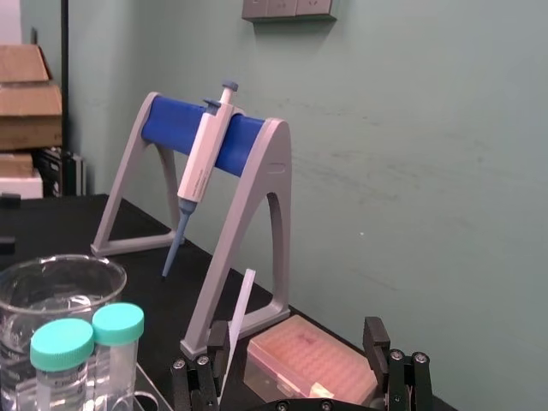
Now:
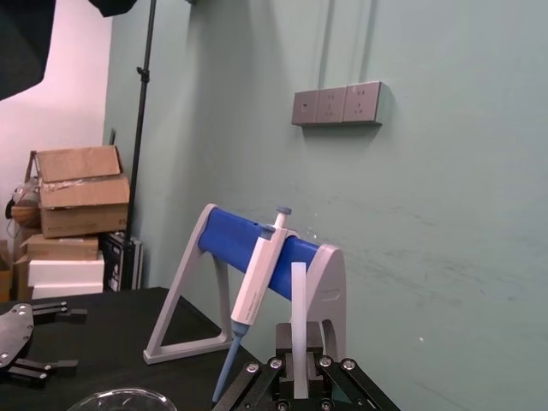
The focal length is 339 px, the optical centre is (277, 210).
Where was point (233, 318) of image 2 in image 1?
[179, 195]
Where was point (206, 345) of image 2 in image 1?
[155, 241]
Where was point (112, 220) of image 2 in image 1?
[46, 135]
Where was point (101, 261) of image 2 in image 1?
[38, 179]
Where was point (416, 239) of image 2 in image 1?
[362, 140]
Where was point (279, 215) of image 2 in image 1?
[225, 90]
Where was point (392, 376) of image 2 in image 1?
[334, 268]
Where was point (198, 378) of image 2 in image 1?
[149, 268]
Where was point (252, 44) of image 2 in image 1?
out of view
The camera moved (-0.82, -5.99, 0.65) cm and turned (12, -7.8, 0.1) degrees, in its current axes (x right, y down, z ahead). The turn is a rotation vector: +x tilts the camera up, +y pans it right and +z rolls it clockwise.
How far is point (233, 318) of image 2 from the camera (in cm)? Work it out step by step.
In image 1: (179, 195)
Lens distortion: small
Without the rotation = (179, 195) rotated by (-12, 7.8, -0.1) degrees = (227, 266)
Disparity in y = 266 - 318 = -52 px
Pixels from centre = 266 - 210 = 56 px
Depth = (focal length * move down - pixels from centre * move ahead) / disparity = (339 * (-5.99) - 56 * 0.65) / (-52) = (-2030.61 - 36.4) / (-52) = -2067.01 / (-52) = 39.8 cm
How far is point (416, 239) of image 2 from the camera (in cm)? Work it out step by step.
In image 1: (362, 140)
Lens distortion: small
Without the rotation = (362, 140) rotated by (-12, 7.8, -0.1) degrees = (411, 210)
Disparity in y = 210 - 239 = -29 px
Pixels from centre = 210 - 210 = 0 px
Depth = (focal length * move down - pixels from centre * move ahead) / disparity = (339 * (-5.99) - 0 * 0.65) / (-29) = (-2030.61 - 0) / (-29) = -2030.61 / (-29) = 70.0 cm
